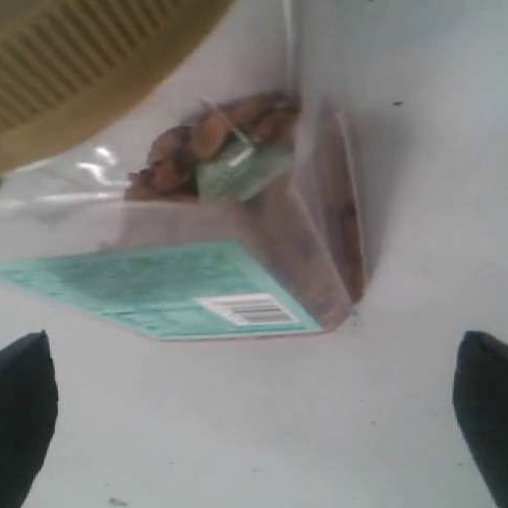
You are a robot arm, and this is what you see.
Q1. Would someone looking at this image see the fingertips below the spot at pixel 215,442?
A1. No

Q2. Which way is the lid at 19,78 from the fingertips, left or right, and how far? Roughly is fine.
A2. Left by 1 inch

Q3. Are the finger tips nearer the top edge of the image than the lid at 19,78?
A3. No

